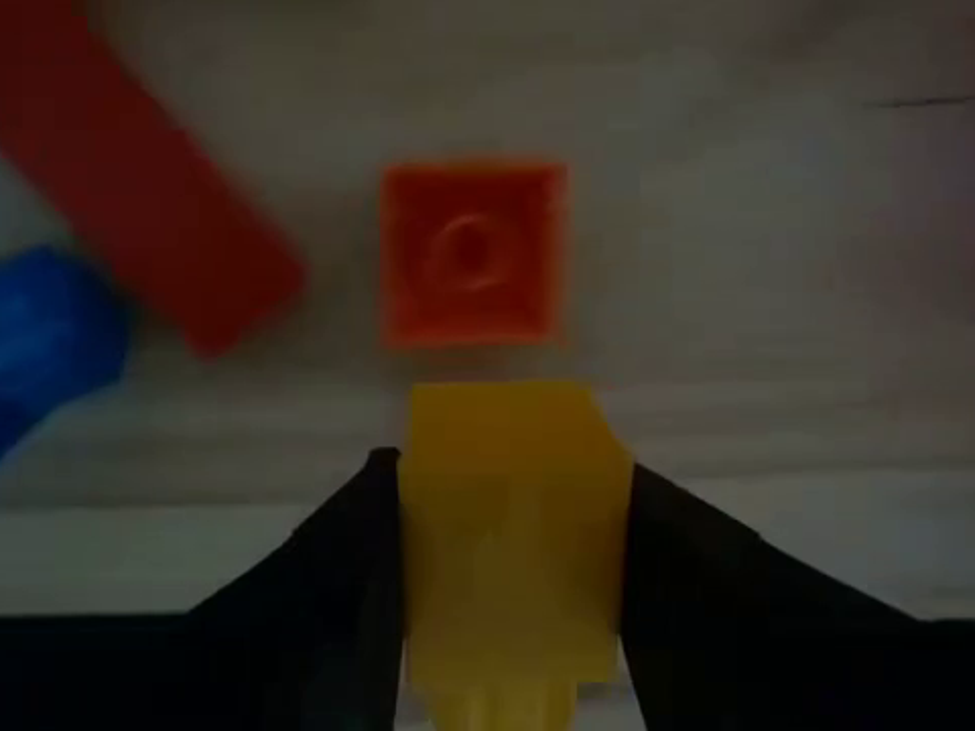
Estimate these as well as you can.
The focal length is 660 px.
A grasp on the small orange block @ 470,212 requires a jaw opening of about 33 mm.
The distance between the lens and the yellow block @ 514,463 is 87 mm.
